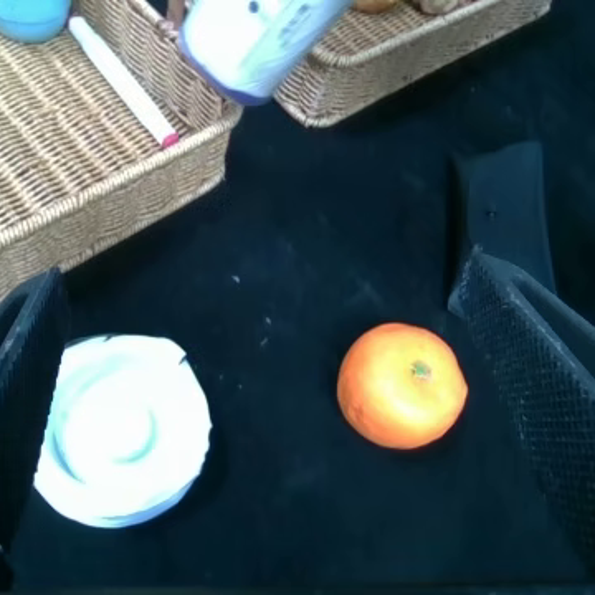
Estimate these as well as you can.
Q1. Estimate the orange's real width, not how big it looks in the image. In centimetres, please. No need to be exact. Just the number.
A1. 7

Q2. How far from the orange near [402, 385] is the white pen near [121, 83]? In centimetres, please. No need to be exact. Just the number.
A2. 31

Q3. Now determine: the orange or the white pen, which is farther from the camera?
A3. white pen

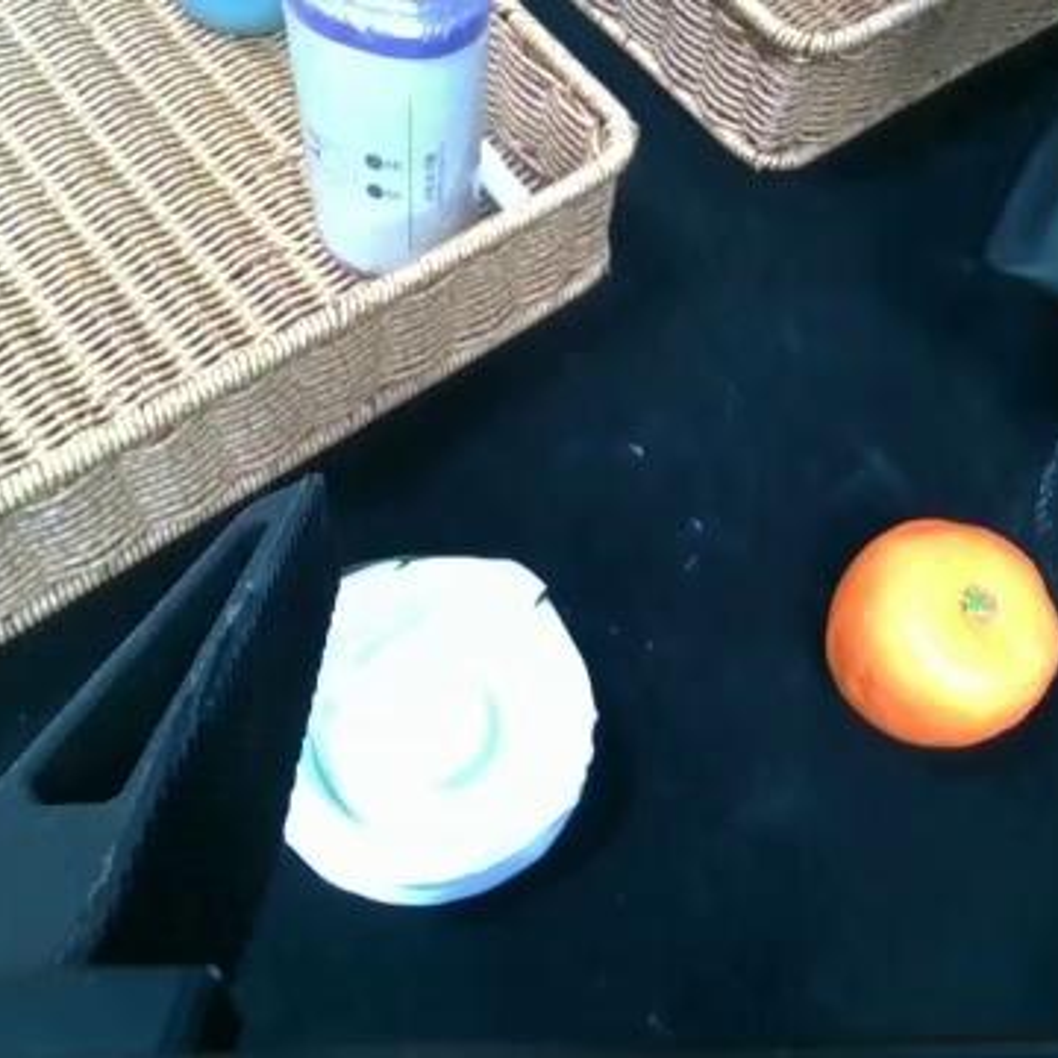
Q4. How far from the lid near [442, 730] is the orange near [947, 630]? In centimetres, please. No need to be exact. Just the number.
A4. 16

